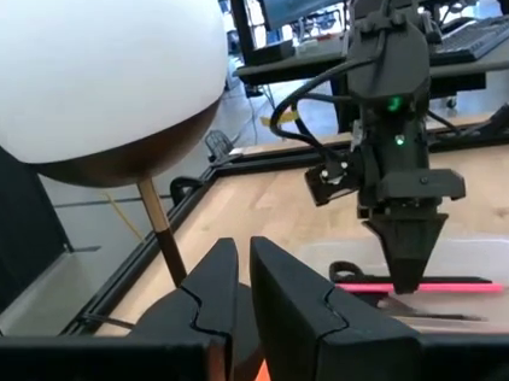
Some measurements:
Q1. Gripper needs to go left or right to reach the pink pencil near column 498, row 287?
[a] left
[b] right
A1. [b]

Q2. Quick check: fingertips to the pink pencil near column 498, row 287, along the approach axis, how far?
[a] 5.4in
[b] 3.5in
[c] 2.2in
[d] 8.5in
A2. [d]

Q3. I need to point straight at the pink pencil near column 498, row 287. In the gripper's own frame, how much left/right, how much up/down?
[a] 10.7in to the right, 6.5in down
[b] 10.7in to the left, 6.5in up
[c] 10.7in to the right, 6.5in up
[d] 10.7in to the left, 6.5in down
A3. [a]

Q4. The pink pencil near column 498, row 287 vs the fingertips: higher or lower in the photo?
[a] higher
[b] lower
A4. [b]

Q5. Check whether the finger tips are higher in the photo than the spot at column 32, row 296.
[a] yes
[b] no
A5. [a]

